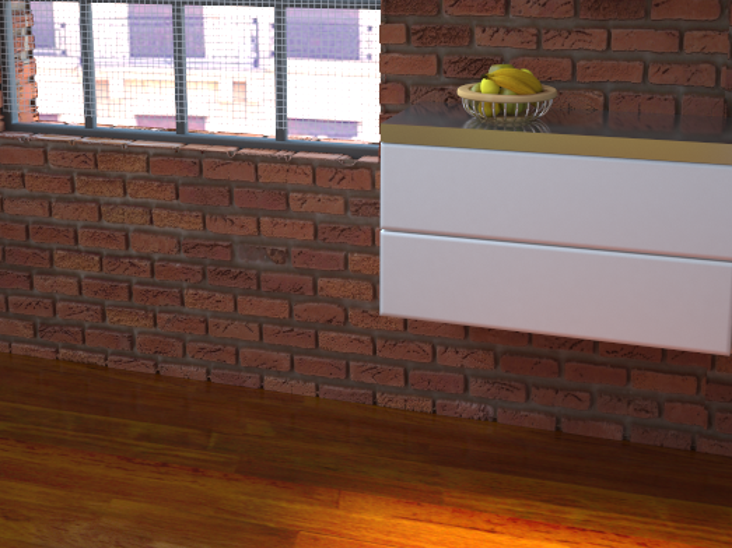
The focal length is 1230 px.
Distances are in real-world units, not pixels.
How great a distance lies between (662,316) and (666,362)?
43cm

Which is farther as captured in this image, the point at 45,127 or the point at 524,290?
the point at 45,127

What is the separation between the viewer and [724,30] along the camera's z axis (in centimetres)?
292

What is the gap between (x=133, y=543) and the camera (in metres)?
2.75

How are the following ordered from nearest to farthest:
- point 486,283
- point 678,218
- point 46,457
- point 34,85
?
point 678,218 < point 486,283 < point 46,457 < point 34,85

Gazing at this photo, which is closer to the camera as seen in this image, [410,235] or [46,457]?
[410,235]

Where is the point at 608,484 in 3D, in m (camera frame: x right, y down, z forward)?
(0.58, 0.50, 3.05)

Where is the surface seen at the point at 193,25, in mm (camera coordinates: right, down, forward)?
(-990, -1428, 6962)

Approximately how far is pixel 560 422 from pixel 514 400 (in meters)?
0.13

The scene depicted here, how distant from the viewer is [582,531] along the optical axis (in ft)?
9.28

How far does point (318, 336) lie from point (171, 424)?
0.48 metres

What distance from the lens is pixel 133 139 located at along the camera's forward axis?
11.7ft

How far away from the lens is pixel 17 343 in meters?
3.83

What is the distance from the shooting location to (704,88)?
297cm

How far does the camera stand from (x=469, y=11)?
308 cm

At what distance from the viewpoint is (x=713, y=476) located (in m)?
3.10

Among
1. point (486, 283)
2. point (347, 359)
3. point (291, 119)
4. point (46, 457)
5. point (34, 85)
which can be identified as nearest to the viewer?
point (486, 283)

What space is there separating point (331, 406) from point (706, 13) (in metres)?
1.45

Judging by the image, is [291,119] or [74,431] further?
[291,119]

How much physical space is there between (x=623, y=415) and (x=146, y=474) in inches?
48.6

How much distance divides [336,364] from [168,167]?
73 centimetres

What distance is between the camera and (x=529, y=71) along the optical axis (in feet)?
9.62

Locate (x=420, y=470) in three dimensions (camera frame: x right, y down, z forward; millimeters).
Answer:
(133, 483, 3106)
